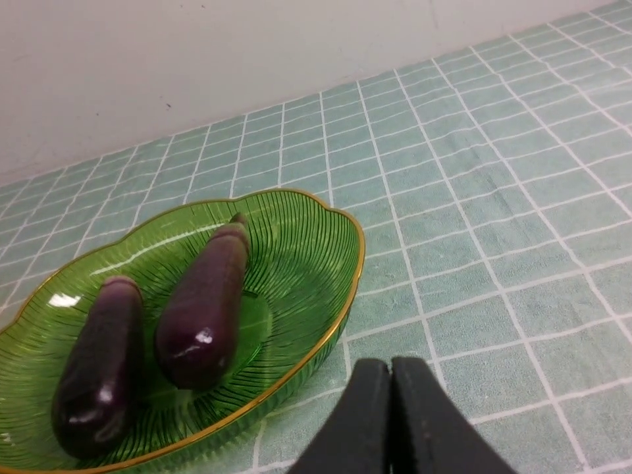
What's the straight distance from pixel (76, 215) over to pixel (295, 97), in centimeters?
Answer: My estimate is 29.9 cm.
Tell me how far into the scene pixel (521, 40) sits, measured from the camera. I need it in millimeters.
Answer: 689 mm.
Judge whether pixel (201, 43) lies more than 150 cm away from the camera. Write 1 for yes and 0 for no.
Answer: 0
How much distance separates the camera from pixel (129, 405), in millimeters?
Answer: It's 336 mm away.
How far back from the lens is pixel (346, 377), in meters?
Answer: Depth: 0.326 m.
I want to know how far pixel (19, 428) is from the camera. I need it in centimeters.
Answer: 35.9 cm, roughly.
